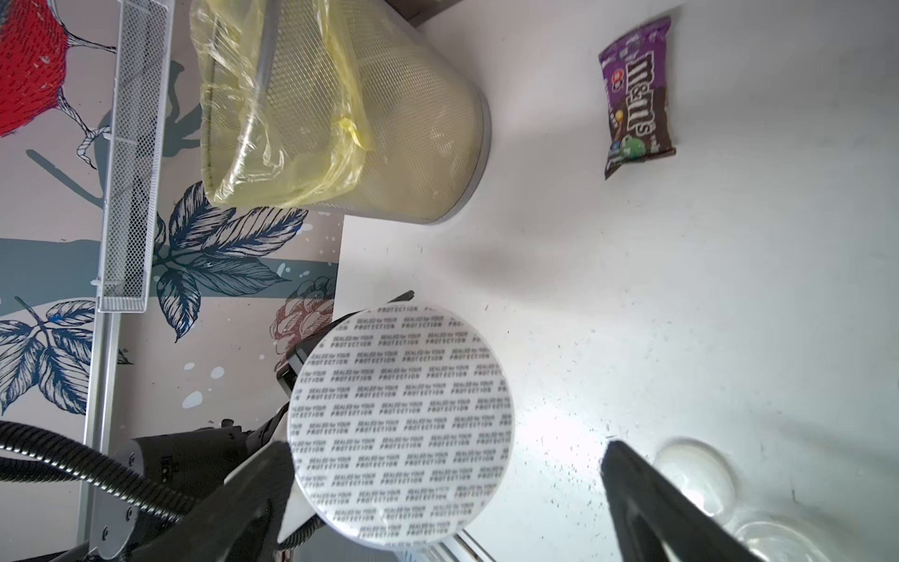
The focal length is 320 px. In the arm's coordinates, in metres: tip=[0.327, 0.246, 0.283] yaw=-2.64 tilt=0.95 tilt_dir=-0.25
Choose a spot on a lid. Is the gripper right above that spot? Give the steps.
Lid: at (401, 420)
Where the gripper would land: (504, 434)
Gap right in the image ≈ -0.027 m
Gap up in the image ≈ 0.003 m
Image right, in the arm's axes = (cos(yaw), sin(yaw)) = (cos(-2.64), sin(-2.64)) = (-0.877, -0.481)
Image up, in the arm's axes = (-sin(yaw), cos(yaw)) = (0.481, -0.877)
Move = gap right × image right + gap up × image up = -0.027 × (-0.877, -0.481) + 0.003 × (0.481, -0.877) = (0.025, 0.010) m
Goal = tip + move = (0.327, 0.246) + (0.025, 0.010) = (0.352, 0.256) m
Distance to move = √(0.025² + 0.010²) = 0.027 m
Lined up (within 0.02 m)? 0.027 ≥ 0.02, so no
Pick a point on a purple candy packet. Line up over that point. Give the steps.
Purple candy packet: at (637, 96)
Where the gripper would land: (504, 434)
Gap right in the image ≈ 0.001 m
Gap up in the image ≈ 0.225 m
Image right, in the arm's axes = (cos(yaw), sin(yaw)) = (cos(-2.64), sin(-2.64)) = (-0.877, -0.481)
Image up, in the arm's axes = (-sin(yaw), cos(yaw)) = (0.481, -0.877)
Move = gap right × image right + gap up × image up = 0.001 × (-0.877, -0.481) + 0.225 × (0.481, -0.877) = (0.107, -0.198) m
Goal = tip + move = (0.327, 0.246) + (0.107, -0.198) = (0.434, 0.048) m
Distance to move = √(0.107² + (-0.198)²) = 0.225 m
Lined up already (within 0.02 m)? 0.225 ≥ 0.02, so no
